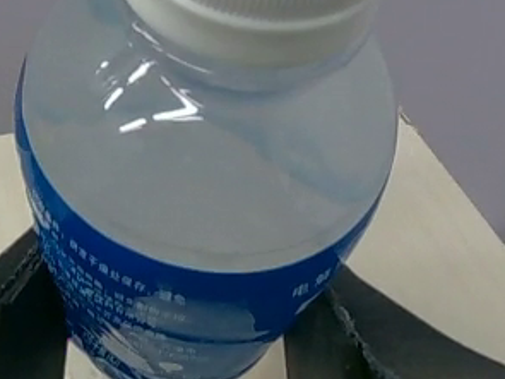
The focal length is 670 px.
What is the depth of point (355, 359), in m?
0.076
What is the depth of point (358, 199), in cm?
8.4
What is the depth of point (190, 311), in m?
0.087
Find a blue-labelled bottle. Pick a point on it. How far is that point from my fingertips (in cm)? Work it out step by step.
Where the fingertips would meet: pixel (184, 233), depth ≈ 14.9 cm
Blue-labelled bottle: pixel (207, 107), depth ≈ 7.4 cm
Ahead = object depth - fingertip depth = 7.4 - 14.9 = -7.5 cm
Right of the fingertips ≈ 0.6 cm
Down from the fingertips ≈ -2.3 cm
Total distance = sqrt(ahead^2 + right^2 + down^2) = sqrt((-7.5)^2 + 0.6^2 + (-2.3)^2) = 7.9 cm
